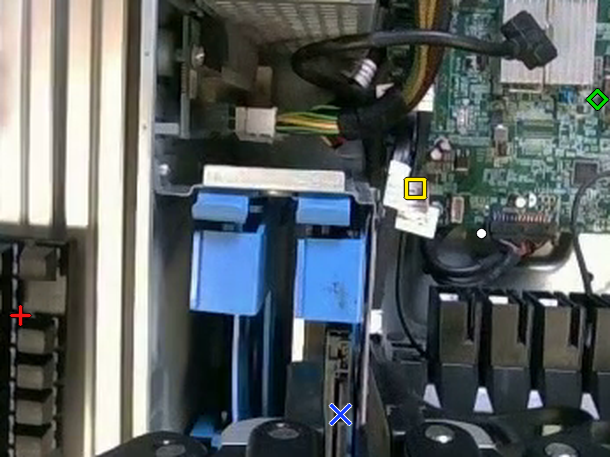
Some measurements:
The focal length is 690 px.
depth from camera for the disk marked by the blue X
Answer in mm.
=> It's 229 mm away.
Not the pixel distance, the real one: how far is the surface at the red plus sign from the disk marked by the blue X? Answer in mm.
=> 216 mm or so.
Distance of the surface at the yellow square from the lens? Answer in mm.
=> About 287 mm from the camera.
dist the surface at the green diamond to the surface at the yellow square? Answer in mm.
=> That's roughly 122 mm.
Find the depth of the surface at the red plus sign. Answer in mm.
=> 369 mm or so.
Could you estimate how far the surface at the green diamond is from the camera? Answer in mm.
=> It's 341 mm away.
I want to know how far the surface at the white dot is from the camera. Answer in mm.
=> 355 mm, roughly.
